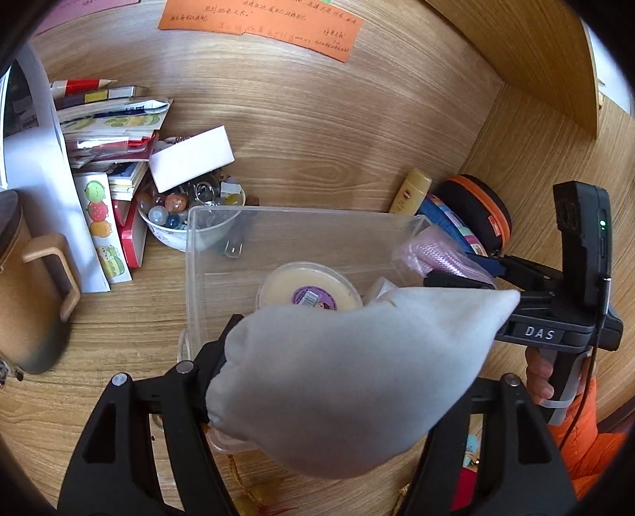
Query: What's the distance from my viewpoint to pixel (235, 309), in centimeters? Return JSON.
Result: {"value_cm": 19.9}
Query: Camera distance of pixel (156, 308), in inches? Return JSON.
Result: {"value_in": 6.7}
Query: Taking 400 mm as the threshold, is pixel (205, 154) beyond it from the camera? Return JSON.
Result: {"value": false}
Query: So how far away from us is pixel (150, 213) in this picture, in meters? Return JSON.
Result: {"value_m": 0.166}
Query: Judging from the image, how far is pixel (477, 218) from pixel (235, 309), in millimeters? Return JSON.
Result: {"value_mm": 369}
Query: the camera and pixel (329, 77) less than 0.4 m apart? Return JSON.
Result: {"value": true}
